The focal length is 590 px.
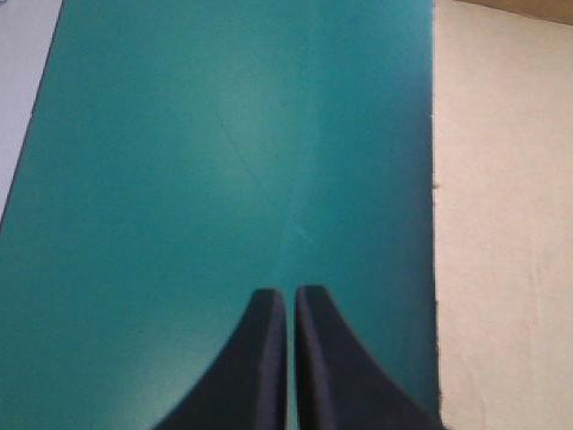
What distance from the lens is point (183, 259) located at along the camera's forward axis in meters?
0.327

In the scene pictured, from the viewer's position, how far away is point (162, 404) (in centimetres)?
30.3

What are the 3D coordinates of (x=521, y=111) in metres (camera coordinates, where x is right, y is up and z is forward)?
(0.116, 0.052, 0.291)

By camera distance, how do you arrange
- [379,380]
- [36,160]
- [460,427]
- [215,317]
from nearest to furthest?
[379,380] → [460,427] → [215,317] → [36,160]

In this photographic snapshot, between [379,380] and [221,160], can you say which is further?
[221,160]

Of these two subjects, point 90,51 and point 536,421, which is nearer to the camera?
point 536,421

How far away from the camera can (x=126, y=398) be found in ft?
1.014

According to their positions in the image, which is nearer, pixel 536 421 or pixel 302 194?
pixel 536 421

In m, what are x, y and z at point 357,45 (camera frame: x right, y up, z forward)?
(0.042, 0.101, 0.346)

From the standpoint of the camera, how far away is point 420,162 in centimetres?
31.1

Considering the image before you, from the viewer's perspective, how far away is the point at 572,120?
29.4 cm

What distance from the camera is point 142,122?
1.207ft

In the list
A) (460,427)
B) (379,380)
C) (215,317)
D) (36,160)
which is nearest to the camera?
(379,380)

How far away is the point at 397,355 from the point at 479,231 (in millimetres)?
70

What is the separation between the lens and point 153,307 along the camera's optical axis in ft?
1.056

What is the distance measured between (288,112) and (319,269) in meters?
0.097

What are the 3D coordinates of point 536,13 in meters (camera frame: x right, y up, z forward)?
(0.131, 0.106, 0.304)

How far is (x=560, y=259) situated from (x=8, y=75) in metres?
1.420

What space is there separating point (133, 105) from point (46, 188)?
0.246ft

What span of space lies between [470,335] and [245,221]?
0.132 m

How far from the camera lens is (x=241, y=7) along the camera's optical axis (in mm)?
380

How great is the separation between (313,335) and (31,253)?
30.3 cm

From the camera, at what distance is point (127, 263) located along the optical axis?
0.336 meters
